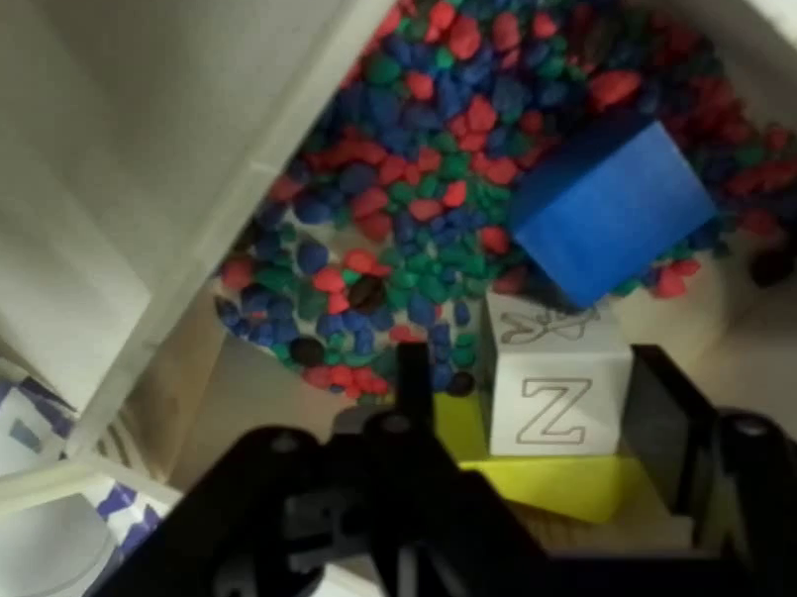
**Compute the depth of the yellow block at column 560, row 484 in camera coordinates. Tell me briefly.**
About 17 cm from the camera.

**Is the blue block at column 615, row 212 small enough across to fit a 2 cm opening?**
no

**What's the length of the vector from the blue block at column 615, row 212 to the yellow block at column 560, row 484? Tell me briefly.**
Looks like 6 cm.

